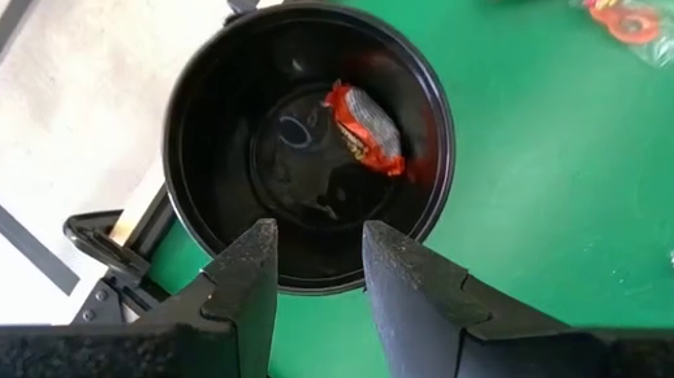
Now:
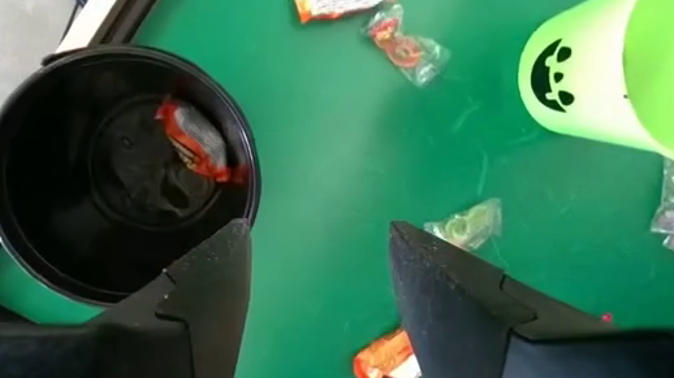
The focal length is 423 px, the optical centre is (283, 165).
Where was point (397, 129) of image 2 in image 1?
[625, 123]
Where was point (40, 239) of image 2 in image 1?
[208, 211]
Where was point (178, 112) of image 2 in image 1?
[350, 95]
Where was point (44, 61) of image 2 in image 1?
[227, 21]
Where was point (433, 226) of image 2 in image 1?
out of view
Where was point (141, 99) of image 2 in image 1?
[310, 85]
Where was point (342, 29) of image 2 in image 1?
[546, 3]
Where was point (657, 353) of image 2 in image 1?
on the gripper
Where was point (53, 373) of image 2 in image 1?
on the gripper
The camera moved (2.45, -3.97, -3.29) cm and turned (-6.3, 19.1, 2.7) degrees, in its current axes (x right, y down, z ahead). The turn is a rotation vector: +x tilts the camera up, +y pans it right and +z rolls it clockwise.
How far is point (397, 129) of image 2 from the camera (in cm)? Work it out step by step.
Match in image 1: (625, 123)
Lens distortion: small
Corrected for the turn = (625, 123) rotated by (6.3, -19.1, -2.7) degrees = (436, 76)
Shift in y = 76 − 129 = -53 px
Pixels from centre = 76 − 165 = -89 px
Depth = (focal length × move down − pixels from centre × move ahead) ÷ shift = (423 × (-3.97) − (-89) × (-3.29)) ÷ (-53) = (-1679.31 − 292.81) ÷ (-53) = -1972.12 ÷ (-53) = 37.2 cm
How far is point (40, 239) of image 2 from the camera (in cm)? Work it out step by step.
Match in image 1: (208, 211)
Lens distortion: small
Corrected for the turn = (208, 211) rotated by (6.3, -19.1, -2.7) degrees = (50, 174)
Shift in y = 174 − 239 = -65 px
Pixels from centre = 174 − 165 = 9 px
Depth = (focal length × move down − pixels from centre × move ahead) ÷ shift = (423 × (-3.97) − 9 × (-3.29)) ÷ (-65) = (-1679.31 − (-29.61)) ÷ (-65) = -1649.7 ÷ (-65) = 25.4 cm
